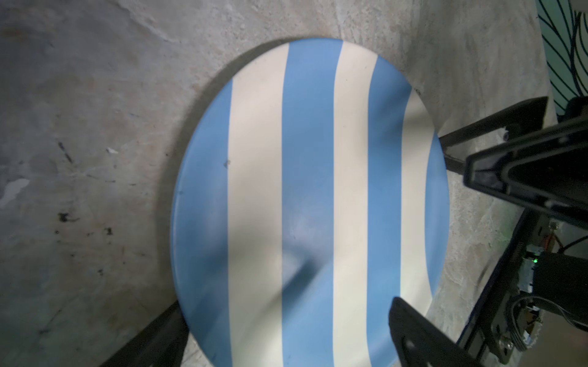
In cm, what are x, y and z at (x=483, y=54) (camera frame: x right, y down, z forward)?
(20.6, -13.3, 21.9)

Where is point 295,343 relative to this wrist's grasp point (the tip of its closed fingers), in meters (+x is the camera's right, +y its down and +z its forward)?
(0.004, 0.027, 0.017)

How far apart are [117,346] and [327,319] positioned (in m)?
0.101

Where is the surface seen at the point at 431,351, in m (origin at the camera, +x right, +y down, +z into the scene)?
(0.046, 0.050, 0.068)

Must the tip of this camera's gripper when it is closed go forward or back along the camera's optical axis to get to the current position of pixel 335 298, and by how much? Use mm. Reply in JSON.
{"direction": "forward", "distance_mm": 29}

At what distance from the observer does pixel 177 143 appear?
9.5 cm

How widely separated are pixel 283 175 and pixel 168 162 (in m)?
0.054

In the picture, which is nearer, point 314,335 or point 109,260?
point 109,260

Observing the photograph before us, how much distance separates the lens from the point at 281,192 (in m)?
0.109

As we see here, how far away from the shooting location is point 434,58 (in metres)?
0.181

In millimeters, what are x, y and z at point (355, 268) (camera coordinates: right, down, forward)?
(41, 47, 130)

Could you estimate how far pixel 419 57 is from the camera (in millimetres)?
171

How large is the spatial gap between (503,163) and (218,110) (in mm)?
130

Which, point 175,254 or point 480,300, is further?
point 480,300

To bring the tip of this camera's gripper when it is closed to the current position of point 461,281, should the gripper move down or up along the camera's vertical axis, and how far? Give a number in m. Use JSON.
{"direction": "down", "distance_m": 0.036}

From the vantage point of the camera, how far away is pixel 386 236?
14.1 centimetres

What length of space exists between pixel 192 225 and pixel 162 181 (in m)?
0.024

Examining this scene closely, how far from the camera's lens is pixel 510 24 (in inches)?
9.69

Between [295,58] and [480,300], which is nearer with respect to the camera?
[295,58]

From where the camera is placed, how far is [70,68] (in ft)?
0.258

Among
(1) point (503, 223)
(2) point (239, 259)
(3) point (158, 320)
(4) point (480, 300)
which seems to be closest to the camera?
(3) point (158, 320)

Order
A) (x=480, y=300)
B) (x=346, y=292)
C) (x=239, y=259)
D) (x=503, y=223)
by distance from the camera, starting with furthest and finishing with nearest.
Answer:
1. (x=503, y=223)
2. (x=480, y=300)
3. (x=346, y=292)
4. (x=239, y=259)

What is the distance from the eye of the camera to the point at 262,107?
0.103 meters

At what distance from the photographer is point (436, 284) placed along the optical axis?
165 mm

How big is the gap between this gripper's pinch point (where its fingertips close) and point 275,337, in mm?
25

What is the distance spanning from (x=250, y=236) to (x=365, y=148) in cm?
8.8

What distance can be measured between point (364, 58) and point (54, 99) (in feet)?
0.494
